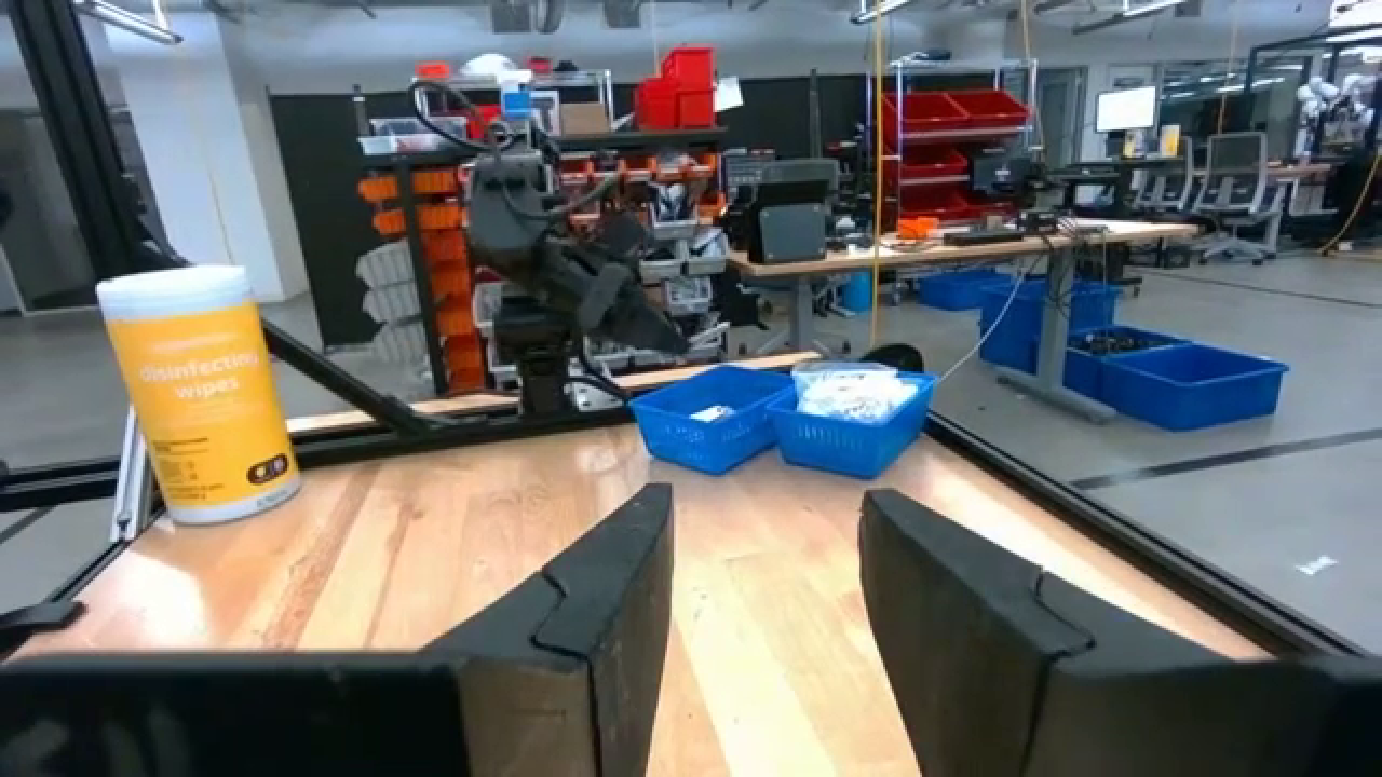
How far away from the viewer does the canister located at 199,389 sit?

Around 57.3 centimeters

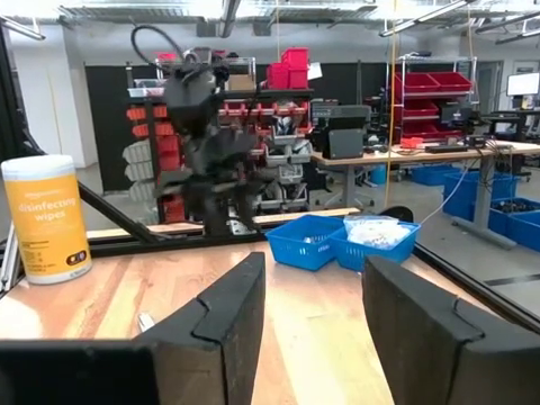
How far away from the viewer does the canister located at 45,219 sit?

Around 59.8 centimeters

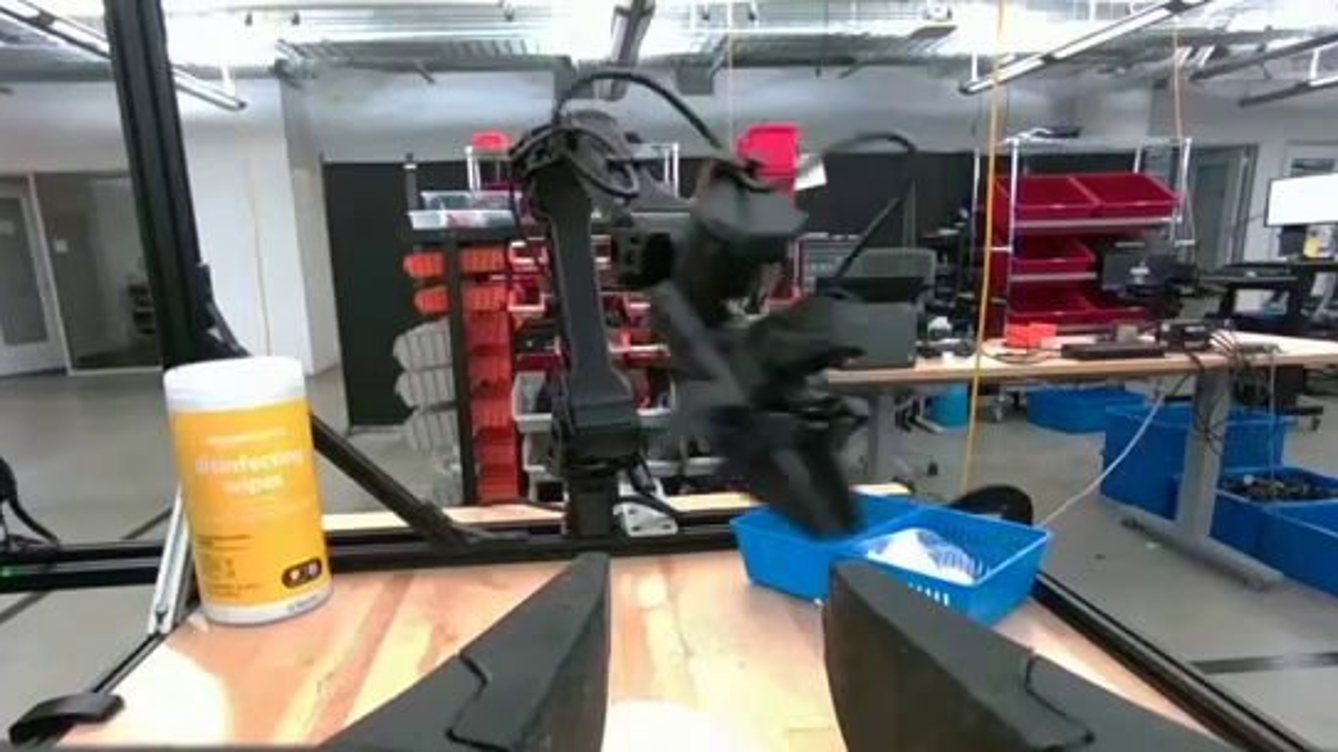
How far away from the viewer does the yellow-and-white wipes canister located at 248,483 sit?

Around 64.0 centimeters

